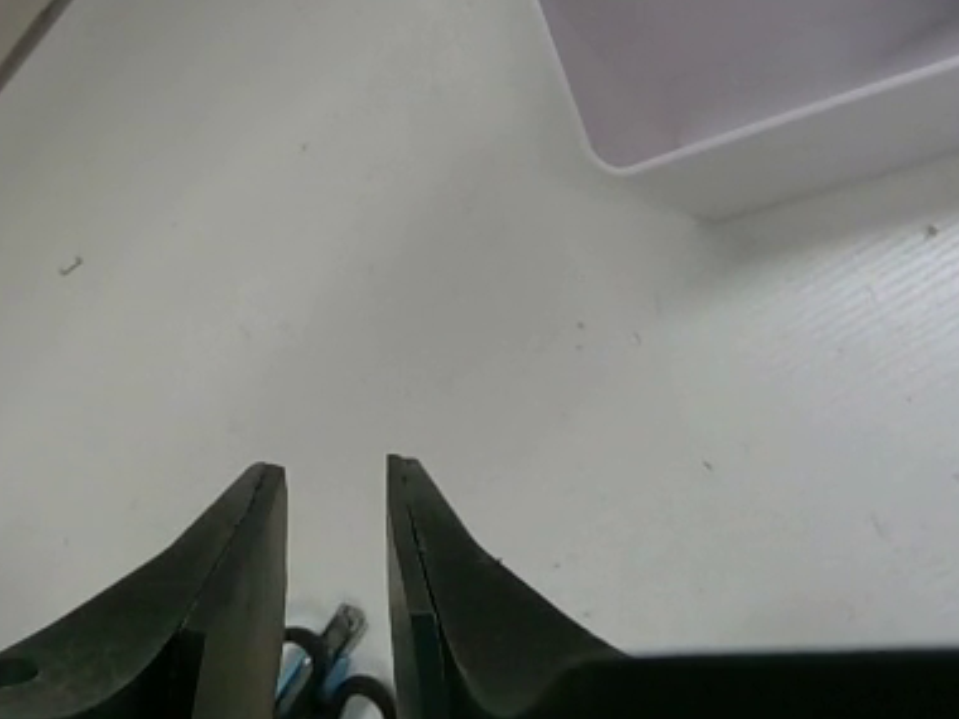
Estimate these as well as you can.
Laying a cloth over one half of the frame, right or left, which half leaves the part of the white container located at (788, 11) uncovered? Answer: left
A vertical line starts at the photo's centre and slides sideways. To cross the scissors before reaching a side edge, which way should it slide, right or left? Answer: left
